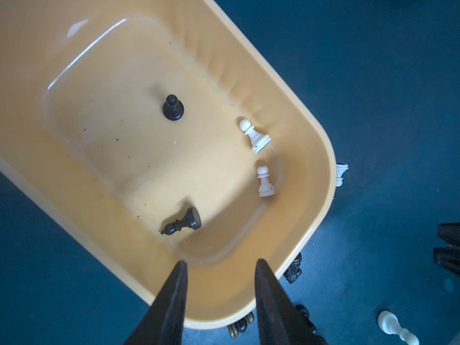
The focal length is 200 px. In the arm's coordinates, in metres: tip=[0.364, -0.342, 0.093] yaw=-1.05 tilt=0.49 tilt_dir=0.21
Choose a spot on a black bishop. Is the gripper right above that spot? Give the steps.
Black bishop: pixel (182, 223)
Going straight down, the gripper lands at: (205, 221)
Gap right in the picture ≈ -0.020 m
Gap up in the picture ≈ 0.001 m
Picture right, in the arm's axes = (cos(yaw), sin(yaw)) = (cos(-1.05), sin(-1.05)) = (0.498, -0.867)
Picture up, in the arm's axes = (-sin(yaw), cos(yaw)) = (0.867, 0.498)
Move = gap right × picture right + gap up × picture up = -0.020 × (0.498, -0.867) + 0.001 × (0.867, 0.498) = (-0.009, 0.018) m
Target = tip + move = (0.364, -0.342) + (-0.009, 0.018) = (0.355, -0.324) m
Distance to move = √((-0.009)² + 0.018²) = 0.02012 m
Lined up (within 0.02 m)? 0.02012 ≥ 0.02, so no
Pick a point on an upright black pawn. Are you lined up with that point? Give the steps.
Upright black pawn: pixel (173, 108)
Going straight down, the gripper lands at: (205, 221)
Gap right in the picture ≈ -0.028 m
Gap up in the picture ≈ 0.096 m
Picture right, in the arm's axes = (cos(yaw), sin(yaw)) = (cos(-1.05), sin(-1.05)) = (0.498, -0.867)
Picture up, in the arm's axes = (-sin(yaw), cos(yaw)) = (0.867, 0.498)
Move = gap right × picture right + gap up × picture up = -0.028 × (0.498, -0.867) + 0.096 × (0.867, 0.498) = (0.069, 0.072) m
Target = tip + move = (0.364, -0.342) + (0.069, 0.072) = (0.433, -0.270) m
Distance to move = √(0.069² + 0.072²) = 0.100 m
Lined up (within 0.02 m)? 0.100 ≥ 0.02, so no
